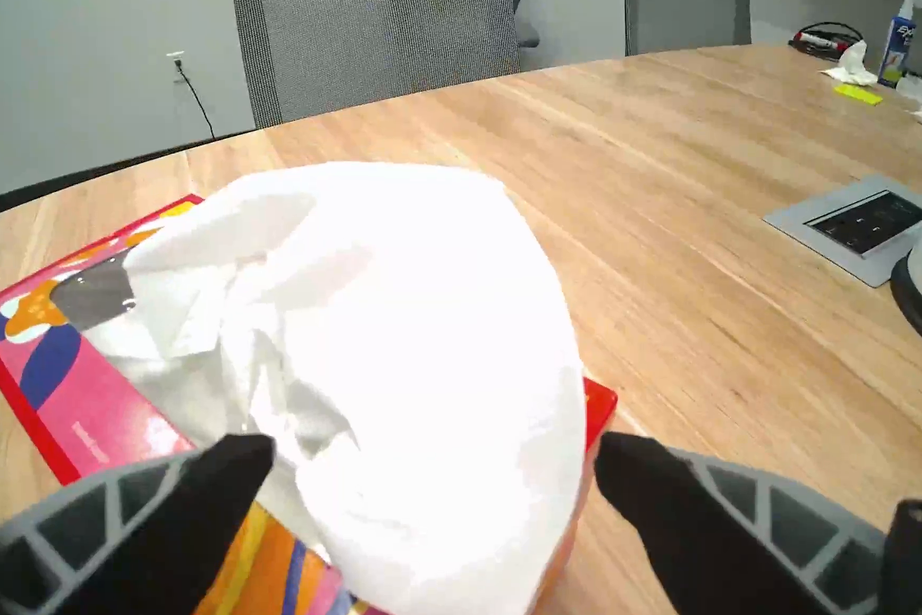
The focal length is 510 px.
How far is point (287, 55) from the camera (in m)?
0.73
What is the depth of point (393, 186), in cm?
14.5
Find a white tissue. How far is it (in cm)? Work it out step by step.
Position in the image: (366, 314)
Endpoints: (264, 505), (527, 226)
Apparent span = sqrt((527 - 264)^2 + (505 - 226)^2) = 383 px
Actual span: about 9.4 cm
Depth = focal length * actual span / apparent span = 510 * 9.4 / 383 = 12.5 cm
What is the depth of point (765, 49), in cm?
102.9
